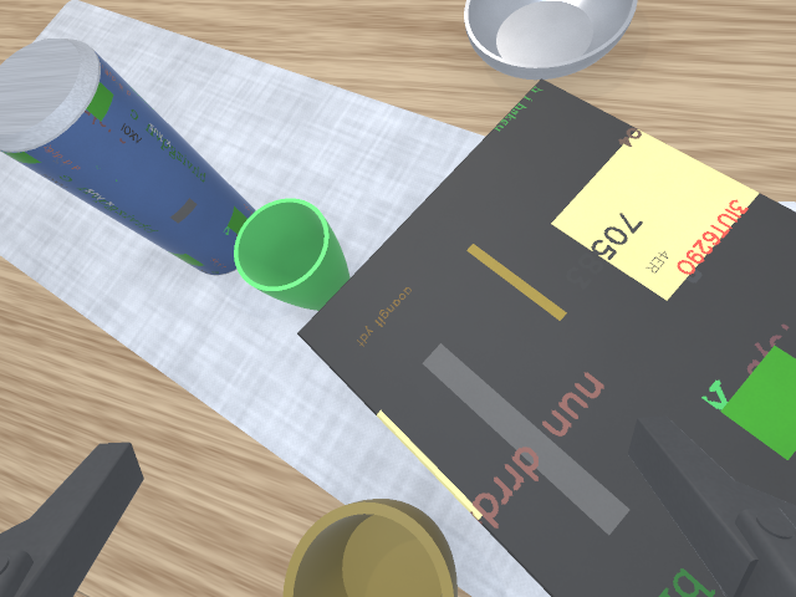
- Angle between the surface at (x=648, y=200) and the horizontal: 0 degrees
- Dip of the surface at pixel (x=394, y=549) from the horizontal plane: 0 degrees
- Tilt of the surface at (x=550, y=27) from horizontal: 0 degrees
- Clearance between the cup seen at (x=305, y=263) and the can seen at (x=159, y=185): 0.03 meters
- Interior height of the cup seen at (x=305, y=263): 0.06 meters
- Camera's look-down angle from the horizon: 68 degrees
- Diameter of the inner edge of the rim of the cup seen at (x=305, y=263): 0.04 meters
